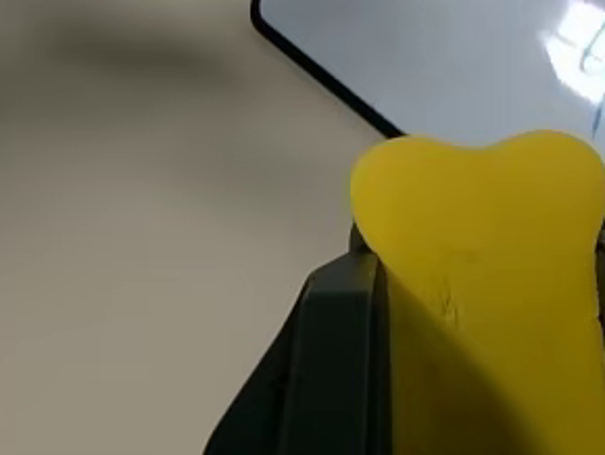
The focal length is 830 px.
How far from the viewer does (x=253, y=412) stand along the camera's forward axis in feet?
0.240

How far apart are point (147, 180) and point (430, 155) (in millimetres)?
187

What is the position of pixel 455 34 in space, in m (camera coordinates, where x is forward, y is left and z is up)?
(0.245, -0.047, 0.059)

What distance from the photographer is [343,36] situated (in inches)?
10.77

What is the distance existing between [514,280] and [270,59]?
0.217m

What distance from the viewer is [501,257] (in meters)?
0.091

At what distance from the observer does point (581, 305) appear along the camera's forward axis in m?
0.088

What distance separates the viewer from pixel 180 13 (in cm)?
31.8

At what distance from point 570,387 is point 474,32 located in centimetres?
17.5

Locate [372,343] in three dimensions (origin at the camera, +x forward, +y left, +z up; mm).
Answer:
(78, -7, -11)

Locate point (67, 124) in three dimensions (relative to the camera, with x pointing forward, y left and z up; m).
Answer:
(0.295, 0.080, 0.036)

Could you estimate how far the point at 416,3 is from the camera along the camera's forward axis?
0.257 meters

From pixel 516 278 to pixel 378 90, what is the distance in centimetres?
17.6

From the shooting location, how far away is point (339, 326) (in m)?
0.079

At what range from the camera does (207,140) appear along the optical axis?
0.279 meters

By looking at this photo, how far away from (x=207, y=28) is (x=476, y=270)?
9.44 inches

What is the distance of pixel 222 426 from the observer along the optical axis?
0.072m
